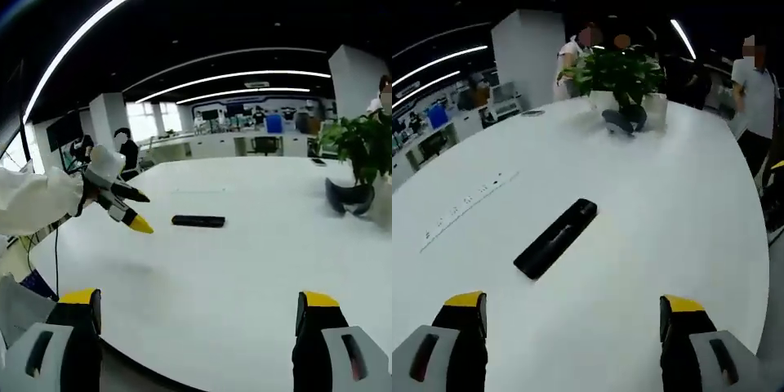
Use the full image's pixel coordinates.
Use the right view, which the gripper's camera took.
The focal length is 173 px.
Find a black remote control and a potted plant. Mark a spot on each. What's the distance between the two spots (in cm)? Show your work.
Black remote control: pixel (554, 237), depth ≈ 24.3 cm
Potted plant: pixel (616, 73), depth ≈ 42.5 cm
Difference in the image plane ≈ 50.4 cm
Depth difference = 42.5 - 24.3 = 18.2 cm
Straight-line distance = √(difference in the image plane² + depth difference²) = √(50.4² + 18.2²) = 53.6 cm
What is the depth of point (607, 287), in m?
0.197
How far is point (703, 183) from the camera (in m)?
0.316
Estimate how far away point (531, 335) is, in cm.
15.8
